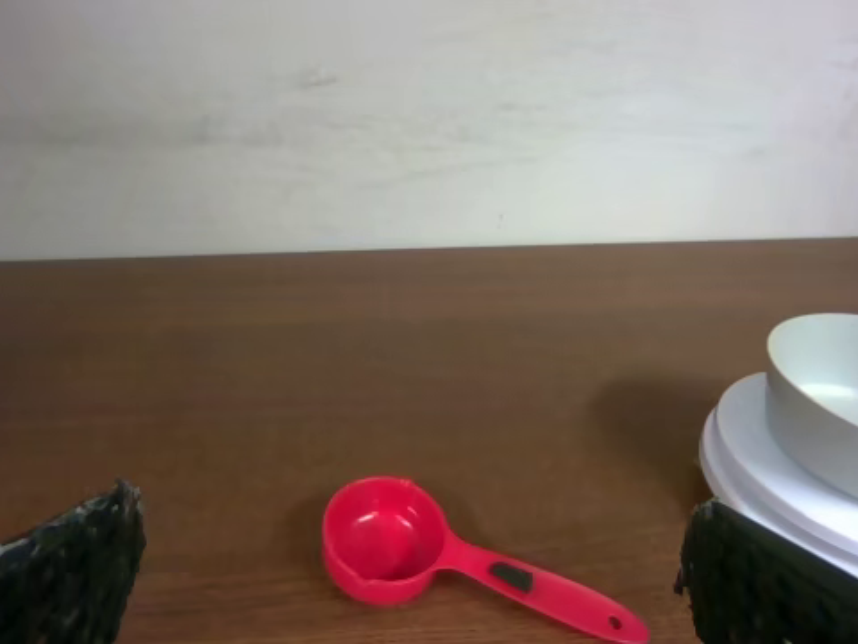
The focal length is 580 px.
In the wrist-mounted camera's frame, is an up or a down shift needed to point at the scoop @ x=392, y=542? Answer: Down.
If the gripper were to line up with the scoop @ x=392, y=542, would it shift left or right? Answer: Left.
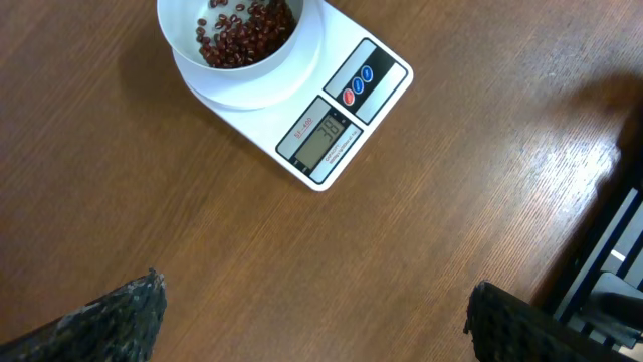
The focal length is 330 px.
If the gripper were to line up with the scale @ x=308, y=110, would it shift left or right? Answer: Left.
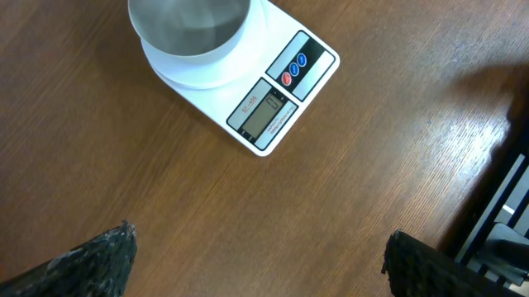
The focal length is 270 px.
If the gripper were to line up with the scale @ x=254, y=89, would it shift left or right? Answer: Left.
